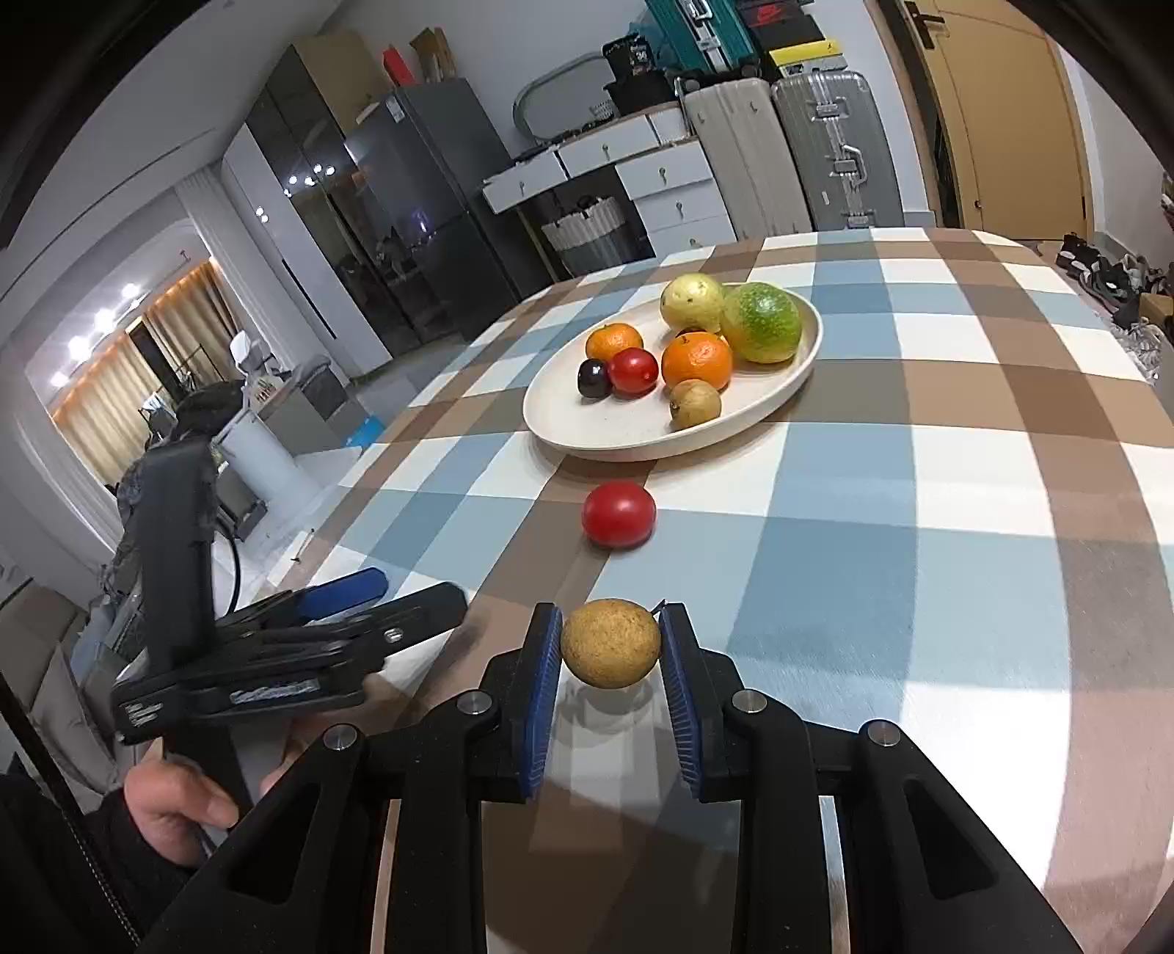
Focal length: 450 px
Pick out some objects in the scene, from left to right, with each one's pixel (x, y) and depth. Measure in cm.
gray refrigerator: [425, 154], 145.8 cm
dark purple grape: [594, 382], 29.3 cm
orange tangerine: [607, 340], 30.0 cm
white plate: [614, 428], 27.3 cm
red cherry tomato: [621, 514], 19.0 cm
red cherry tomato: [632, 371], 27.2 cm
orange tangerine: [706, 357], 23.7 cm
green orange citrus fruit: [761, 322], 22.8 cm
silver suitcase: [767, 186], 122.5 cm

